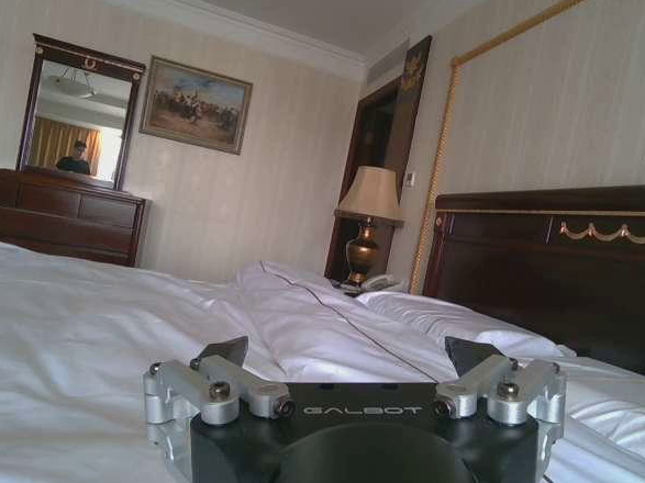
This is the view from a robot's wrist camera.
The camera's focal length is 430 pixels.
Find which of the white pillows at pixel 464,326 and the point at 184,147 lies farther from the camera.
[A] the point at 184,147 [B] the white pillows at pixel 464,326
A

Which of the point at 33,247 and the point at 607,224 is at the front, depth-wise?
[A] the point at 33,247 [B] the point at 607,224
B

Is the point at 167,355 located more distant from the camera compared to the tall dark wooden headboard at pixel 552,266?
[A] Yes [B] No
B

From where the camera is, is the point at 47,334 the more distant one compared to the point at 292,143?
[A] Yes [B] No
B

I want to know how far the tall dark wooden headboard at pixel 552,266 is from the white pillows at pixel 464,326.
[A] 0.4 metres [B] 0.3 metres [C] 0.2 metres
A

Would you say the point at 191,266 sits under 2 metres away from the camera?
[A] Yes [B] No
B

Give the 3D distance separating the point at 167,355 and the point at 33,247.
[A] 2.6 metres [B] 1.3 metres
A

